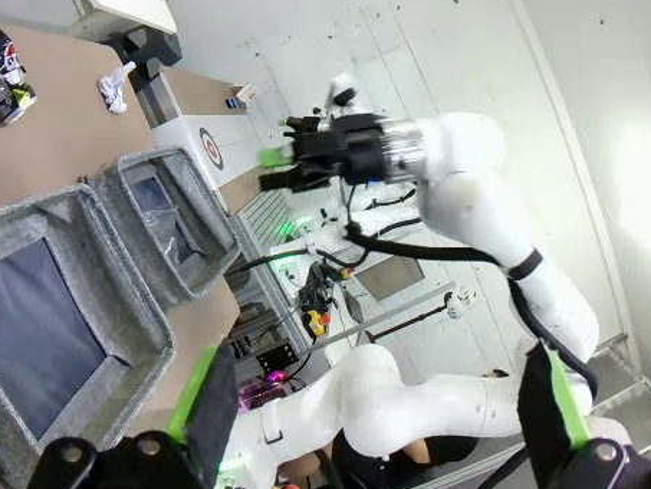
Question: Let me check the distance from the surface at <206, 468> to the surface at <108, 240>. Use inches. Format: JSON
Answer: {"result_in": 19.9}

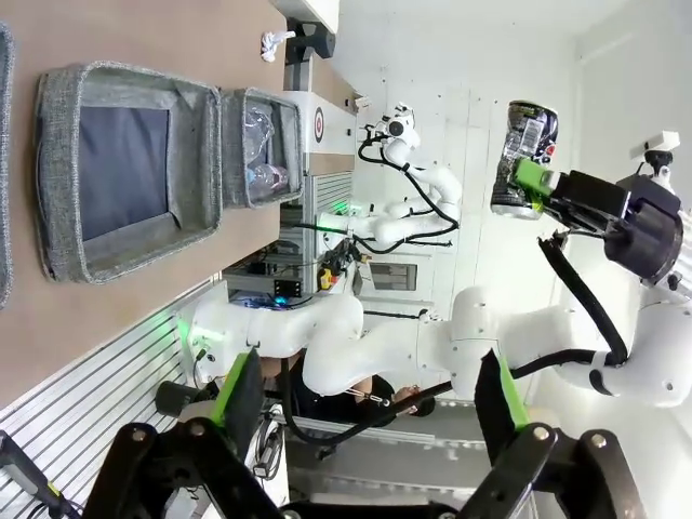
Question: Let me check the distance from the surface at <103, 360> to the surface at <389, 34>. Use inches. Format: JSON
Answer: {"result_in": 141.4}

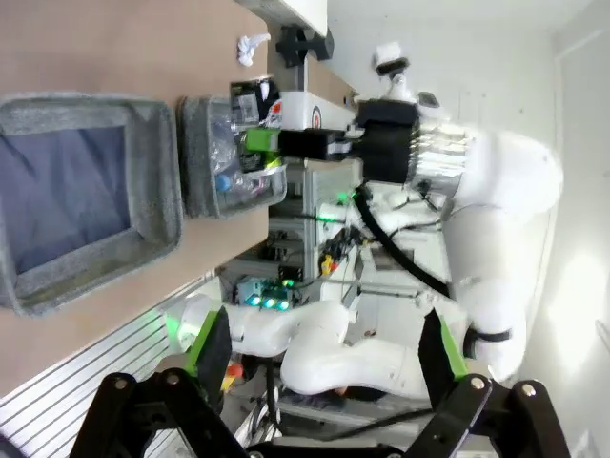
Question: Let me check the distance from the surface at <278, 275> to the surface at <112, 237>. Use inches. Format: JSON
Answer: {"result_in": 60.7}

